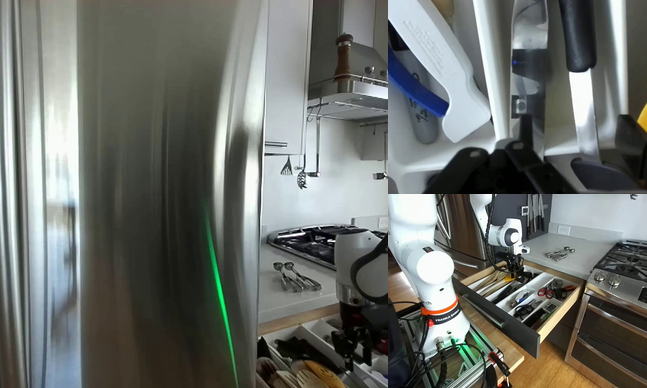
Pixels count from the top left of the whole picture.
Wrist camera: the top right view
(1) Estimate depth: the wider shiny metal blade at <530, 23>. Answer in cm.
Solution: 20.6 cm
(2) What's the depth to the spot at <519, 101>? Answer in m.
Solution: 0.215 m
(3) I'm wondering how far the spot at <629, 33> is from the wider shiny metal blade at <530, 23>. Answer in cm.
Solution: 7.8 cm
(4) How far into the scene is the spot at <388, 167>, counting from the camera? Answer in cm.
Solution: 23.1 cm
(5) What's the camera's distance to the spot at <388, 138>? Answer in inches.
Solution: 8.9 in
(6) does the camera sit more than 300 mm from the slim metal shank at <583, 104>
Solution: no
